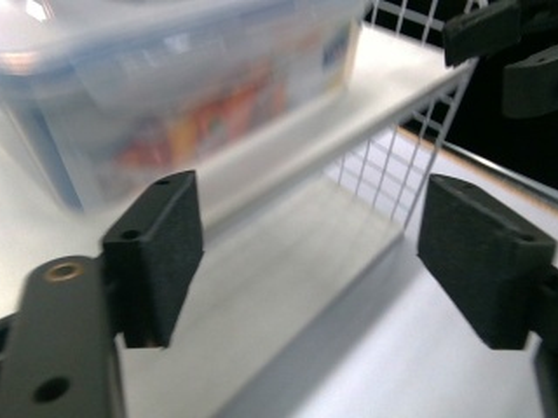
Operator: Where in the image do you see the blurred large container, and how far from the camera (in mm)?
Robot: (161, 96), 141 mm
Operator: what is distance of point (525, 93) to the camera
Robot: 157 mm
